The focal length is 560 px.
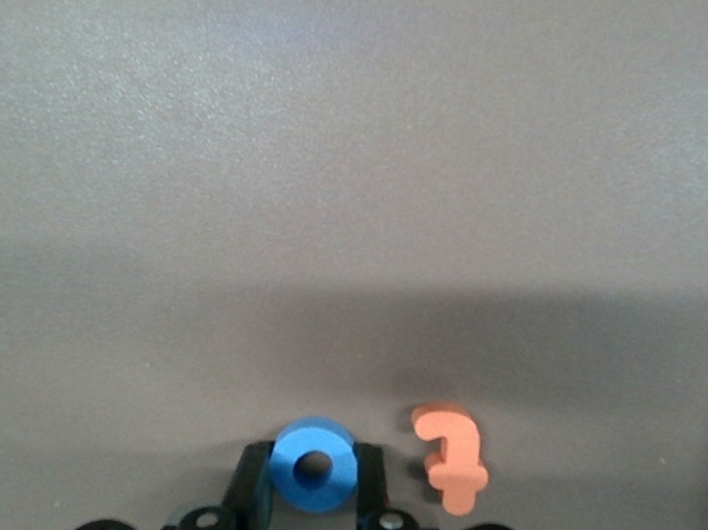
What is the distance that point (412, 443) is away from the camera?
15.8cm

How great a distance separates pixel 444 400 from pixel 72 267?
0.366ft

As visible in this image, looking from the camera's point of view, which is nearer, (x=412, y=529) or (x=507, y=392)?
(x=412, y=529)

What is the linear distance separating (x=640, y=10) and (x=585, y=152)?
0.129ft

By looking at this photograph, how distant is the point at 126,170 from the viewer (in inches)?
6.01

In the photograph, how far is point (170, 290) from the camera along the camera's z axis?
155 millimetres

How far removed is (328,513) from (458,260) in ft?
0.273

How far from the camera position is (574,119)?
151mm

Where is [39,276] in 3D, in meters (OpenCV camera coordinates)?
(-0.089, 0.003, 0.155)

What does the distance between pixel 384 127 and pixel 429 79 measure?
0.70 inches

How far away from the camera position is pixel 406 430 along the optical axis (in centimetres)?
15.8

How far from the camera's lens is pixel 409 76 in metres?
0.150

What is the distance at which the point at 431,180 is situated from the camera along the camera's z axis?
15.2cm

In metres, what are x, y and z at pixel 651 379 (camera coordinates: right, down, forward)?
(0.085, 0.033, 0.156)

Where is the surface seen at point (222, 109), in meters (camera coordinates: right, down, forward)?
(-0.036, -0.042, 0.151)

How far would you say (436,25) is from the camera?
149mm

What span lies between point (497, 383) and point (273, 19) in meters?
0.118

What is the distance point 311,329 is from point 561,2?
111 mm

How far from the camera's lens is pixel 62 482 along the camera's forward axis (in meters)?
0.160

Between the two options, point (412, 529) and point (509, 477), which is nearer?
point (412, 529)
